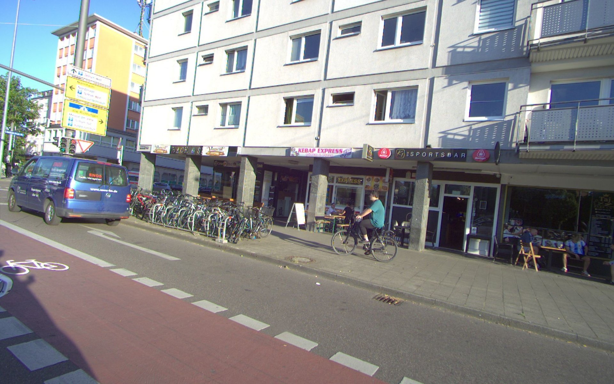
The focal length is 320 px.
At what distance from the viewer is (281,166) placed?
18897 millimetres

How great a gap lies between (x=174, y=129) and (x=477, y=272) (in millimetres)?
17519

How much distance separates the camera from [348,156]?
41.5 feet

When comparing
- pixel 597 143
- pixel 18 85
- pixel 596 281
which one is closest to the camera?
pixel 597 143

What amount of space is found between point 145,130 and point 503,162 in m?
20.0

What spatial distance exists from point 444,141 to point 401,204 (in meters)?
5.10

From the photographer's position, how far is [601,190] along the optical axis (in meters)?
10.6

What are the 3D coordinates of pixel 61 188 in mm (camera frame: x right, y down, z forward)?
(-6777, -313, 8651)

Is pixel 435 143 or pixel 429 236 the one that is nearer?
pixel 435 143

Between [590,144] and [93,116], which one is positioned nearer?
[590,144]

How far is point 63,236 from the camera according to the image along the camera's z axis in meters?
7.77

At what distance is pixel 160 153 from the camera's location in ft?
64.2

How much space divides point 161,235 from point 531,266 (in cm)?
1223

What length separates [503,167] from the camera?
10674 millimetres

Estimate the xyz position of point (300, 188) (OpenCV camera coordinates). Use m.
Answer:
(-0.52, -0.79, 20.46)

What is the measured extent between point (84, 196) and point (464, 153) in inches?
457

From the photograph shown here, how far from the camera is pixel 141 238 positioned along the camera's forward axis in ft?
28.9

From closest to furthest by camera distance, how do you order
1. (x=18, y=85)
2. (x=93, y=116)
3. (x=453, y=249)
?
(x=453, y=249) < (x=93, y=116) < (x=18, y=85)

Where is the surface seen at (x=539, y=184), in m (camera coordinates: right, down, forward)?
(8.41, -0.57, 11.47)

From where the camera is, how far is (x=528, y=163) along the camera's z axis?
31.4 feet

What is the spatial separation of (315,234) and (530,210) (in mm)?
13896

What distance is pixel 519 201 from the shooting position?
1880 centimetres

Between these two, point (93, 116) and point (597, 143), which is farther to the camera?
point (93, 116)
